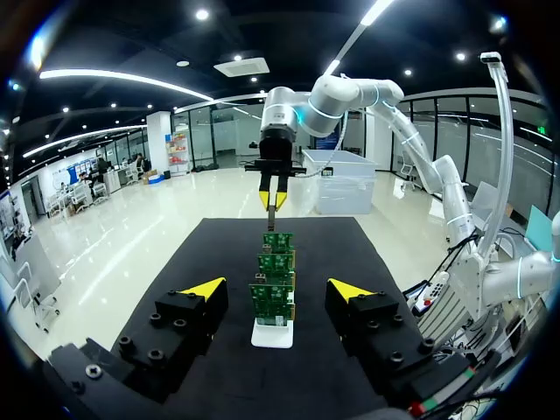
Q1. i need the depth for the boards at pixel 273,299
Roughly is fine. Don't use digits.
A1. Twenty-seven centimetres

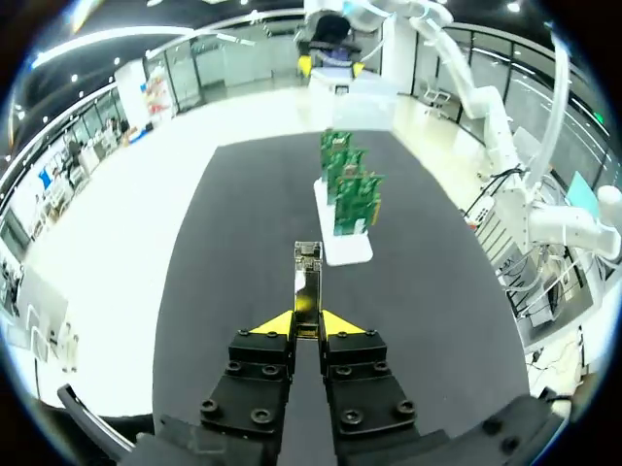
Q2. i need the depth for the spot at pixel 362,83
Roughly is fine. Don't use digits.
A2. One hundred eighty-three centimetres

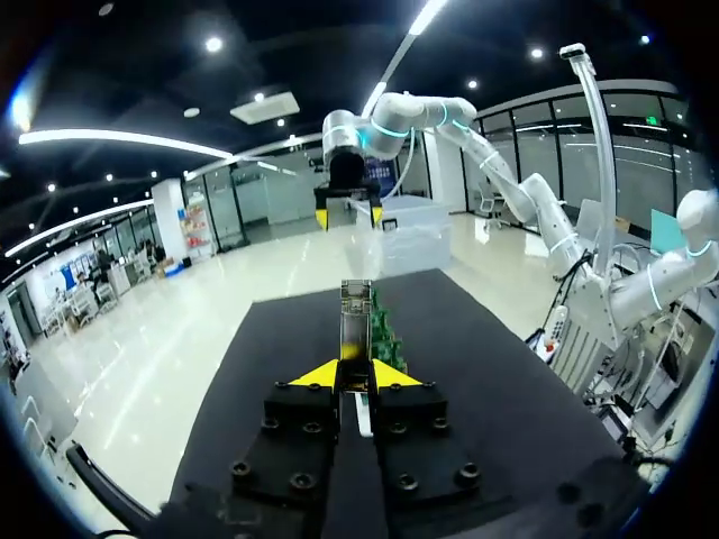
Q3. i need the depth for the slim silver optical module at pixel 356,320
Roughly is fine. Don't use digits.
A3. Thirteen centimetres

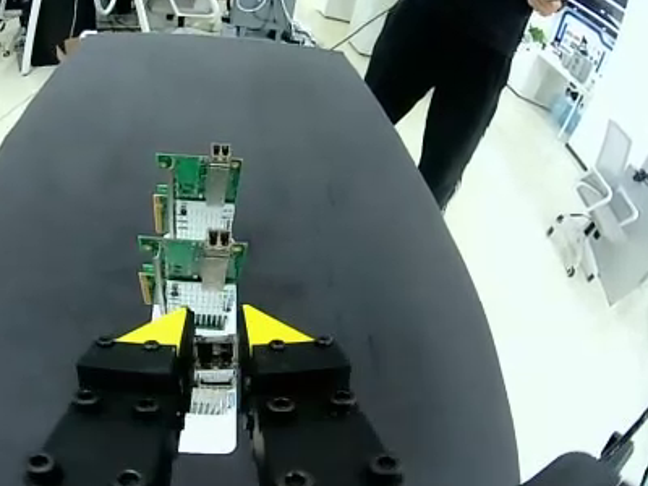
Q4. i need the depth for the boards at pixel 193,264
Roughly is fine. Don't use digits.
A4. Twenty centimetres

